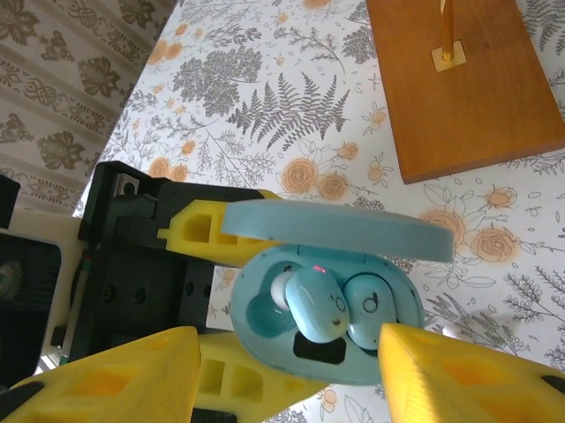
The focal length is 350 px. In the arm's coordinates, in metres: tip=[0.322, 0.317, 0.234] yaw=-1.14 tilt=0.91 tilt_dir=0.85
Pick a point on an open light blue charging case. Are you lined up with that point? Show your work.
Open light blue charging case: pixel (256, 319)
Where the gripper would land if it went straight down: (307, 342)
Error right in the picture: about -0.015 m
Error up in the picture: about 0.007 m
Picture right, in the arm's axes = (cos(yaw), sin(yaw)) = (cos(-1.14), sin(-1.14)) = (0.418, -0.909)
Picture up, in the arm's axes = (-sin(yaw), cos(yaw)) = (0.909, 0.418)
Move = error right * picture right + error up * picture up = -0.015 * (0.418, -0.909) + 0.007 * (0.909, 0.418) = (0.000, 0.017) m
New position = tip + move = (0.322, 0.317) + (0.000, 0.017) = (0.322, 0.334) m
Length of the move = sqrt(0.000^2 + 0.017^2) = 0.017 m
Lined up (within 0.02 m)? 0.017 < 0.02, so yes
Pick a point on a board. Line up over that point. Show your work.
Board: pixel (468, 79)
Where the gripper would land if it went straight down: (307, 342)
Error right in the picture: about 0.079 m
Error up in the picture: about 0.208 m
Picture right, in the arm's axes = (cos(yaw), sin(yaw)) = (cos(-1.14), sin(-1.14)) = (0.418, -0.909)
Picture up, in the arm's axes = (-sin(yaw), cos(yaw)) = (0.909, 0.418)
Move = error right * picture right + error up * picture up = 0.079 * (0.418, -0.909) + 0.208 * (0.909, 0.418) = (0.222, 0.015) m
New position = tip + move = (0.322, 0.317) + (0.222, 0.015) = (0.544, 0.332) m
Length of the move = sqrt(0.222^2 + 0.015^2) = 0.223 m
Lined up before moving (within 0.02 m)? 0.223 >= 0.02, so no
